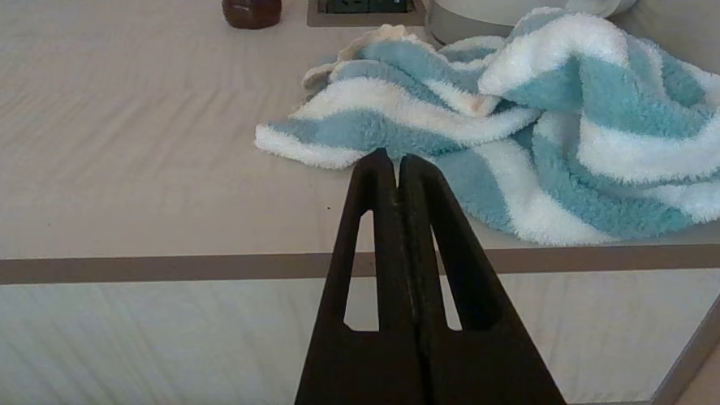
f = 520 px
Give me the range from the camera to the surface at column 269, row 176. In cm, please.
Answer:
Depth: 35.3 cm.
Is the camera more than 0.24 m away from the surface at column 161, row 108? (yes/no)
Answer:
yes
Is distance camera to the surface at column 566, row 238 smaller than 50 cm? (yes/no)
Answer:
yes
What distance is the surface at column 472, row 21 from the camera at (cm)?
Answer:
Approximately 45.3 cm.
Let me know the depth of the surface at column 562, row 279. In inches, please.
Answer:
Around 12.4 in.
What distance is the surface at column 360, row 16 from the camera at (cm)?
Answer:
The depth is 58.8 cm.
